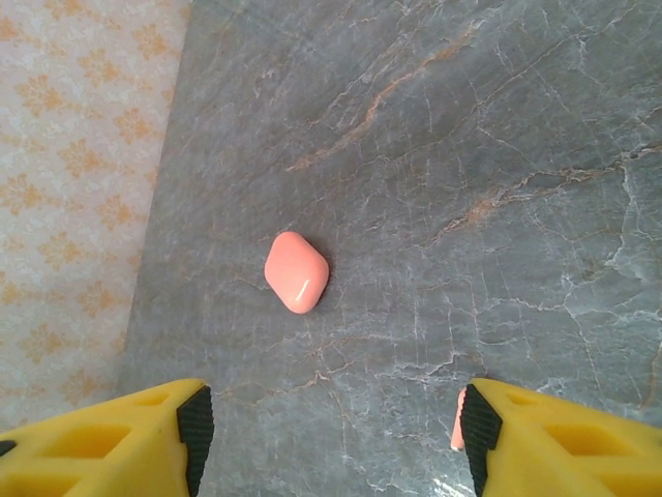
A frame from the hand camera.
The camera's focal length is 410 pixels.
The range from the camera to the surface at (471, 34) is 8.7 inches.
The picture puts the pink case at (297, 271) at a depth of 10.8 inches.
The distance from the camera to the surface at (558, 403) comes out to 3.0 inches.
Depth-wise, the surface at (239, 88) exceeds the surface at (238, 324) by 3.0 inches.
